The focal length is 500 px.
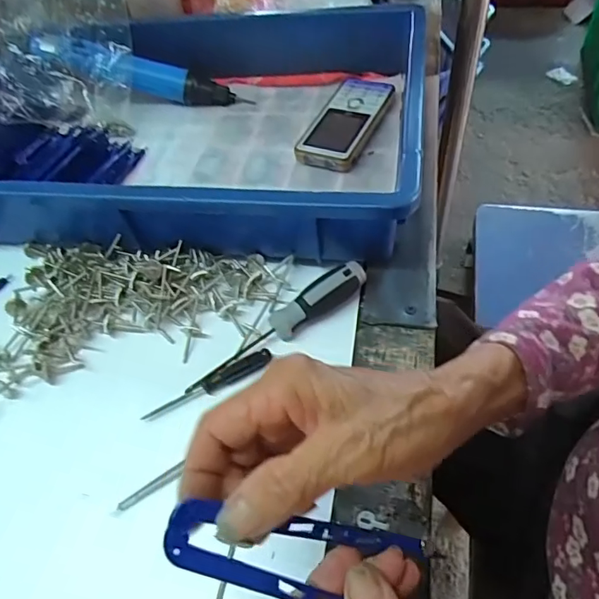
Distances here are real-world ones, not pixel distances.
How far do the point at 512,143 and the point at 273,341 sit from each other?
1.518 metres

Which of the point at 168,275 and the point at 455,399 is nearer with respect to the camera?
the point at 455,399

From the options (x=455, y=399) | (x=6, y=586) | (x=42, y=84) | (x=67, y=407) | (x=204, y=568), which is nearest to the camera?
(x=204, y=568)

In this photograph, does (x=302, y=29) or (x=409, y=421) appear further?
(x=302, y=29)

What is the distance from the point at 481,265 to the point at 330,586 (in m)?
0.998

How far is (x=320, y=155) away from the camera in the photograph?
17.88 inches

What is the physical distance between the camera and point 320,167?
460mm

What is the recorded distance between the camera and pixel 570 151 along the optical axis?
5.106 feet

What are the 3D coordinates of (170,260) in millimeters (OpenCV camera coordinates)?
(-101, -31, 395)

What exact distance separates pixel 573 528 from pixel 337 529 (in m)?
0.136

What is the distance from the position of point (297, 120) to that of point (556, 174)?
49.81 inches

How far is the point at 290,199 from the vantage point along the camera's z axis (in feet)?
1.106

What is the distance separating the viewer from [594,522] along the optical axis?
9.69 inches

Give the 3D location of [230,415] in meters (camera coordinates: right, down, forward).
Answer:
(-0.028, 0.047, 0.206)

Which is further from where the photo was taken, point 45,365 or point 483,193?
point 483,193

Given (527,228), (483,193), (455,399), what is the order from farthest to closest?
(483,193) > (527,228) > (455,399)

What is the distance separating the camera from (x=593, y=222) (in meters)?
1.155

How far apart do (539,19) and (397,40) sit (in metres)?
2.197

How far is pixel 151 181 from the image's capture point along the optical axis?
494 millimetres

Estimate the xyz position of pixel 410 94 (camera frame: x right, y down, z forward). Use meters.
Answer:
(0.090, -0.166, 0.407)

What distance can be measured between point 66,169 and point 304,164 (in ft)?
0.745

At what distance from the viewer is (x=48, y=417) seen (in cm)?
35.1

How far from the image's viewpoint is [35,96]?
53.2cm
